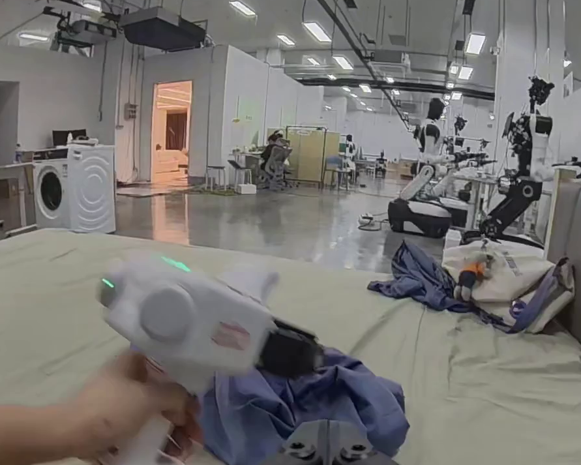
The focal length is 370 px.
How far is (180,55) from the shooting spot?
23.615 feet

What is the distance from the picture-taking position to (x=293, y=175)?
7.269 m

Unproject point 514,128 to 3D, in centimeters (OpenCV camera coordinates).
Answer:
(153.2, -76.3, 221.6)

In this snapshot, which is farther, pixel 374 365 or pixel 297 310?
pixel 297 310

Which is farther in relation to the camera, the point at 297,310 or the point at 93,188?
the point at 93,188

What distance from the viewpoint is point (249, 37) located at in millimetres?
7530

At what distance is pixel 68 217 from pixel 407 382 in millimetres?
3210

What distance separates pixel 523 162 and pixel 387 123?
5063mm

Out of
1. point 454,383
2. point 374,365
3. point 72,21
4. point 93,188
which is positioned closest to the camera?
point 454,383

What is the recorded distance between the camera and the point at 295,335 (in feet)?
1.069

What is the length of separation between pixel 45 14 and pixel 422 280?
831.9 cm

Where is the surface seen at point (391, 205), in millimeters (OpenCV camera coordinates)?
(1145, -317, 4125)

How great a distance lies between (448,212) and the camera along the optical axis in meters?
3.948

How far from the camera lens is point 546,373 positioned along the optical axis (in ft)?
1.644

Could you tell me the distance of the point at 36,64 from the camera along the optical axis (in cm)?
585.4

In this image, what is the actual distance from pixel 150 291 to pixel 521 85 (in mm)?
6451

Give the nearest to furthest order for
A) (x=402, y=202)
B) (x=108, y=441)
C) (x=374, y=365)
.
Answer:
(x=108, y=441)
(x=374, y=365)
(x=402, y=202)

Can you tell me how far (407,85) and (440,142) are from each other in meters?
3.603

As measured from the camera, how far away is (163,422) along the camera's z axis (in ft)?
0.856

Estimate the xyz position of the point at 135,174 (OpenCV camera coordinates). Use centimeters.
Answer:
(-337.3, -130.2, 764.0)

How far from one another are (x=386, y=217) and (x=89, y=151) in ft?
11.389

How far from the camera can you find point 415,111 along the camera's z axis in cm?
682.3

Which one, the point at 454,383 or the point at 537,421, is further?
the point at 454,383
